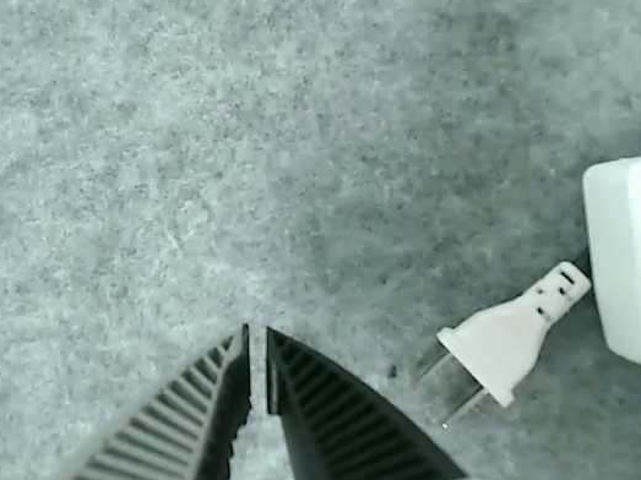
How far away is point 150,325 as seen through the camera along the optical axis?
0.155 metres

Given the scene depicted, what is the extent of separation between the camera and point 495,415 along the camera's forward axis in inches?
5.65

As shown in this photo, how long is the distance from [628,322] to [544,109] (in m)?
0.054

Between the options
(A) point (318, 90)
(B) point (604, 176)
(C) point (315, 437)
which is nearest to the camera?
(C) point (315, 437)

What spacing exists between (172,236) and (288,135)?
43 millimetres

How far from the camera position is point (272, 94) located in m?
0.148

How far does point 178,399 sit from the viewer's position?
9.8cm

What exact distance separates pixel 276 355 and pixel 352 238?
0.045 metres

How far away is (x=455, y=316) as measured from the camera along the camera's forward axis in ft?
0.472

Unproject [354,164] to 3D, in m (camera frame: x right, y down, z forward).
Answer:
(0.009, -0.020, 0.146)

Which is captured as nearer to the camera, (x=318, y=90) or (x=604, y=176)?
(x=604, y=176)

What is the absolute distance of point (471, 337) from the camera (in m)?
0.136

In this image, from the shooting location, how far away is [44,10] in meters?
0.156

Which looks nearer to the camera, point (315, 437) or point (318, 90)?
point (315, 437)

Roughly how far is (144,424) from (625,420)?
0.117 metres

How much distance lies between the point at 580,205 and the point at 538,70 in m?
0.035

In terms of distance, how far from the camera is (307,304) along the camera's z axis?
149mm

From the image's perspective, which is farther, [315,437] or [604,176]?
[604,176]

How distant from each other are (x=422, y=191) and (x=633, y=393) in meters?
0.072

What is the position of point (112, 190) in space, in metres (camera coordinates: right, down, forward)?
(-0.058, -0.014, 0.155)

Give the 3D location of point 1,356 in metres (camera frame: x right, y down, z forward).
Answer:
(-0.094, 0.035, 0.162)

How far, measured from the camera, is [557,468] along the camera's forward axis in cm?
14.2

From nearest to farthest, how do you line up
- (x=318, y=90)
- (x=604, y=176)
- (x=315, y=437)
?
(x=315, y=437) → (x=604, y=176) → (x=318, y=90)
